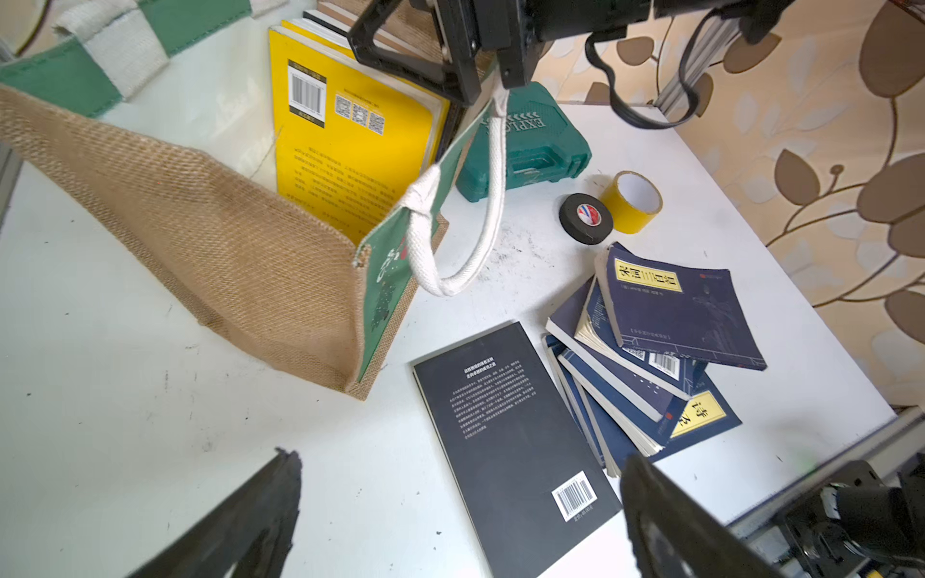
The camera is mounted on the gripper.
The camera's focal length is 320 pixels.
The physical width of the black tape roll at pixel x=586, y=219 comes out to 3.3 inches.
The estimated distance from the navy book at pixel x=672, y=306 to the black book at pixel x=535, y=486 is 10.2 inches.
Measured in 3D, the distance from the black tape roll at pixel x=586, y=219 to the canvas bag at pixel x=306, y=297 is 17.8 inches.
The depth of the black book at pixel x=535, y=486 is 12.9 inches.
